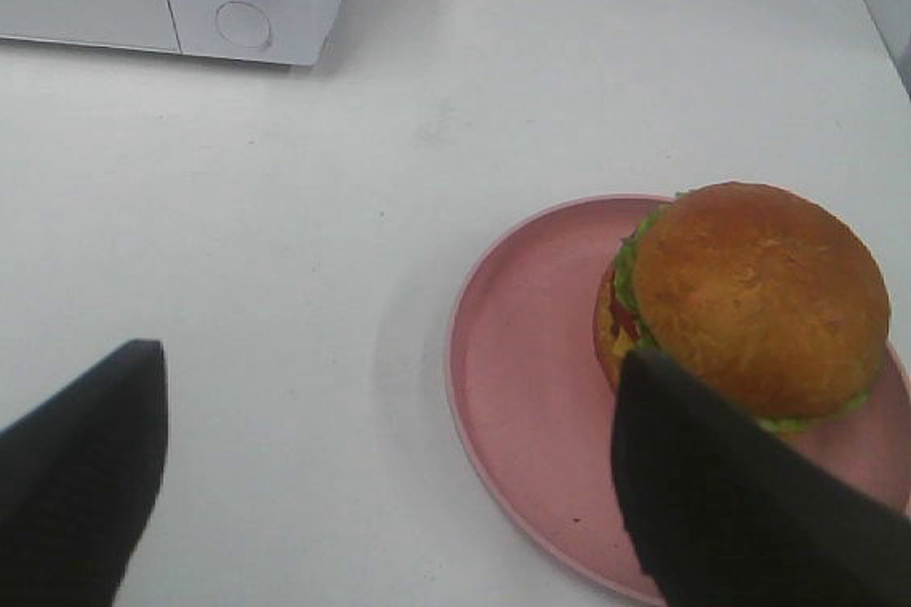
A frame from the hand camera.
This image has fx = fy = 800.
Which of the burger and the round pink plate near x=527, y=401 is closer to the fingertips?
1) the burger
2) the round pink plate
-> 1) the burger
